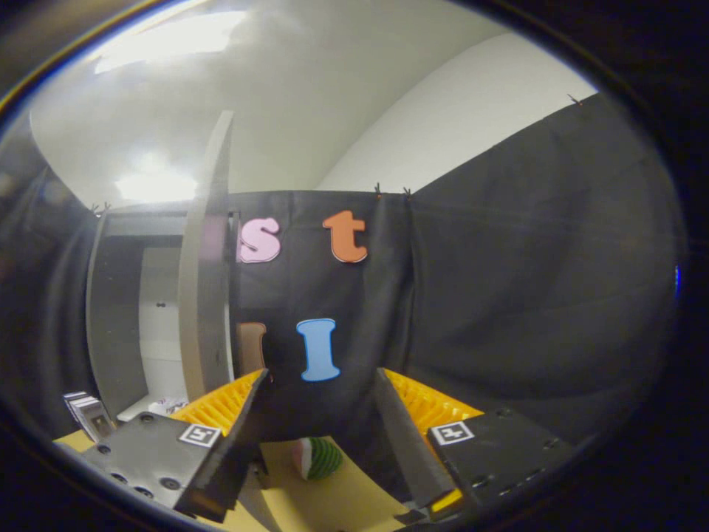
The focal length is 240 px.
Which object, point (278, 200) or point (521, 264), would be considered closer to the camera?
point (521, 264)

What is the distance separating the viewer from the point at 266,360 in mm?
838

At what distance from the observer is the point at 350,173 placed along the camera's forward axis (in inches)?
81.29

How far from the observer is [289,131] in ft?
6.074

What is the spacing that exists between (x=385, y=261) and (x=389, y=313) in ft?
0.848

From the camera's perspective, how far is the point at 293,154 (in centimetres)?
221.7

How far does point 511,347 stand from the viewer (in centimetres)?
57.8

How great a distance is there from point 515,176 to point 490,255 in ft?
1.095

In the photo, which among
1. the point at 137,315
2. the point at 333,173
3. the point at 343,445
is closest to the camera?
the point at 137,315

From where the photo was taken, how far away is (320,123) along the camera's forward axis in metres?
1.801

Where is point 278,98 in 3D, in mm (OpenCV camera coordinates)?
(-545, -1540, 1401)

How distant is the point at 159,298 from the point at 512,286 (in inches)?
43.96

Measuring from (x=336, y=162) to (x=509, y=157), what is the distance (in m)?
2.116

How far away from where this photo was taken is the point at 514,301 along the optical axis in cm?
61.3

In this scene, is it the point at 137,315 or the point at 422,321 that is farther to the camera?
the point at 422,321

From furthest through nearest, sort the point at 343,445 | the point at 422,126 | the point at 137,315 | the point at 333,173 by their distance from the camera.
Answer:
the point at 333,173, the point at 422,126, the point at 343,445, the point at 137,315

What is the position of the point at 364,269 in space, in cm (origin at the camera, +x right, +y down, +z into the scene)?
(4.3, 1.6, 103.6)

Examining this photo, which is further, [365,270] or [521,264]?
[365,270]

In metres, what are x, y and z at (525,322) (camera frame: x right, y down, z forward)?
(0.508, 0.179, 0.562)

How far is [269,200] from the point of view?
107.4 cm

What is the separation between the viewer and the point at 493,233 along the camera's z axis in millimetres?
720

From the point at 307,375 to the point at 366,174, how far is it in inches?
64.51

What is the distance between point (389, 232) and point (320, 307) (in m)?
0.495
